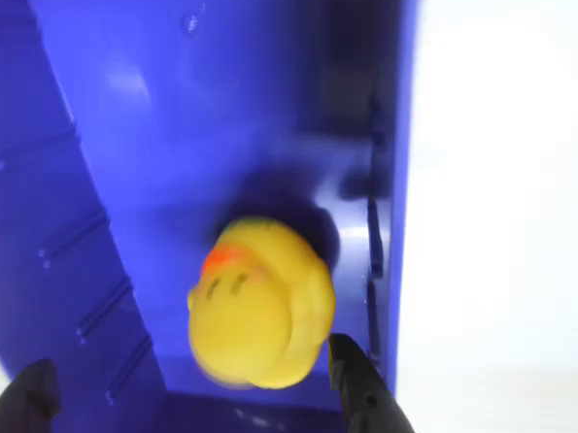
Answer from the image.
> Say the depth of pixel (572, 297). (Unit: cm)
14 centimetres
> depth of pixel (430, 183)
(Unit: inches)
5 inches
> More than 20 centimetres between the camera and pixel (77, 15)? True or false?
False
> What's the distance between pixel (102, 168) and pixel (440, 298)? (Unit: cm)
16 centimetres
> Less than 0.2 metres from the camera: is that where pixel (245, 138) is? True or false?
True
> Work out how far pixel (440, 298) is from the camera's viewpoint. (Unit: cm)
15 centimetres
